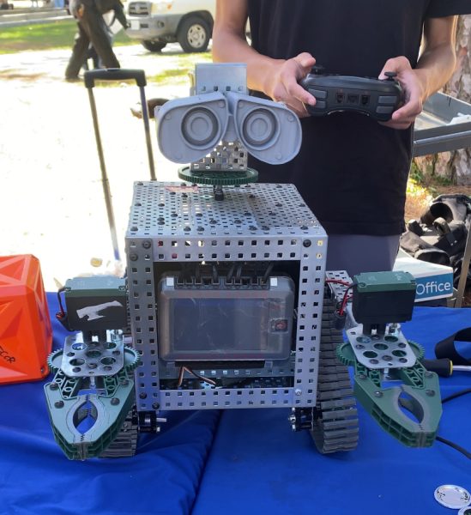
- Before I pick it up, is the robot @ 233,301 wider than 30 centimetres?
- Yes.
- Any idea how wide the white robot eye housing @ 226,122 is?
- 168 millimetres.
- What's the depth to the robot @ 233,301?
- 1041 millimetres.
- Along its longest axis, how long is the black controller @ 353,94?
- 127 millimetres.
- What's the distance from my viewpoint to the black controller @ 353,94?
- 1125 millimetres.
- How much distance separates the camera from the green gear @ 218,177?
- 1090 millimetres.
